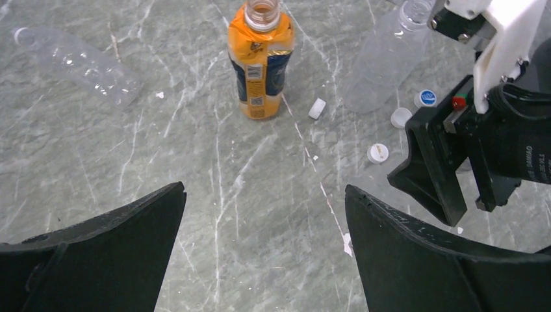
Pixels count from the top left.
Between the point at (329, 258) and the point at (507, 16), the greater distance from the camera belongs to the point at (329, 258).
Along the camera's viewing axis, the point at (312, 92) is 455 mm out.
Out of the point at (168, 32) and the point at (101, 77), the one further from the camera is the point at (168, 32).
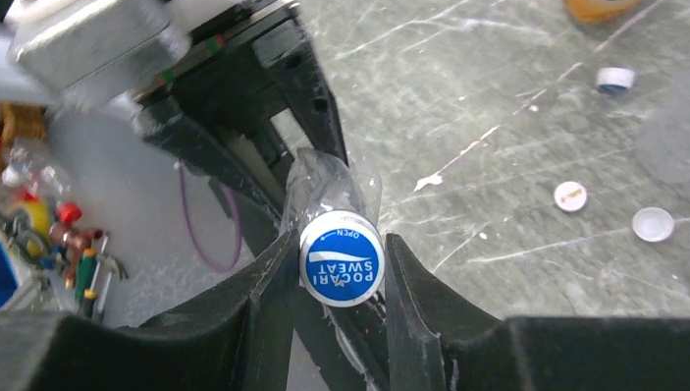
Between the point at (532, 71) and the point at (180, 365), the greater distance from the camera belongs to the point at (532, 71).
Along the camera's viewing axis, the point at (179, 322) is 72 mm out.
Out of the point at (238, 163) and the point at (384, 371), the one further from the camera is the point at (384, 371).
